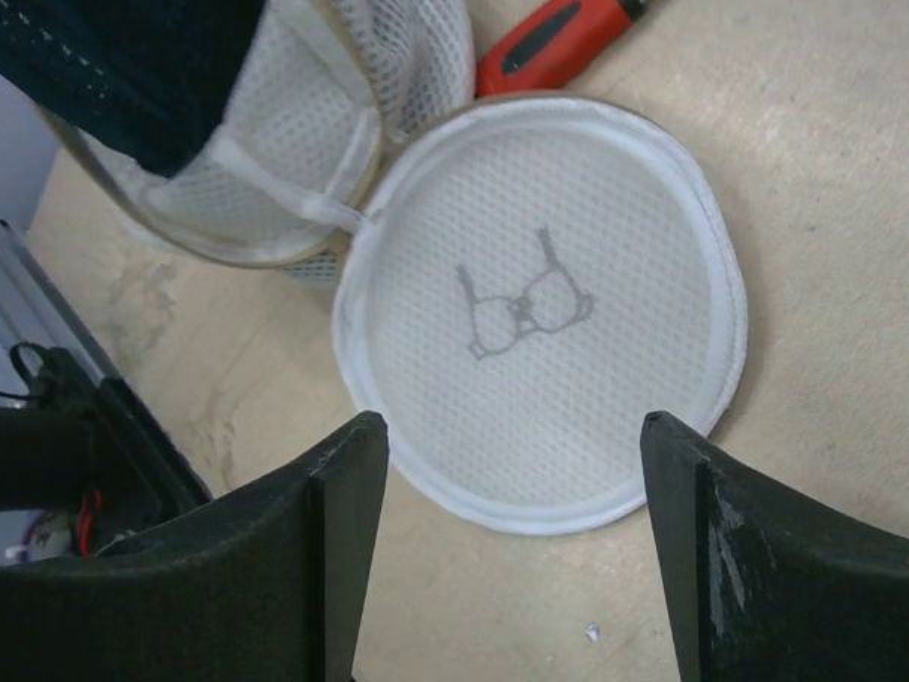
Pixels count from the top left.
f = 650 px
the bra drawing seen at (527, 310) depth estimate (mm)	256
lateral gap to the bra drawing seen at (527, 310) (mm)	right: 4
